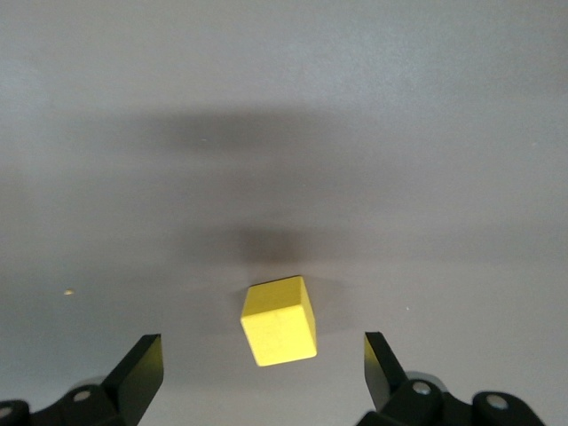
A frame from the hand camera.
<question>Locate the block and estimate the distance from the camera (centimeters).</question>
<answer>(278, 320), 26.1 cm</answer>
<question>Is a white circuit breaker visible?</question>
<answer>no</answer>
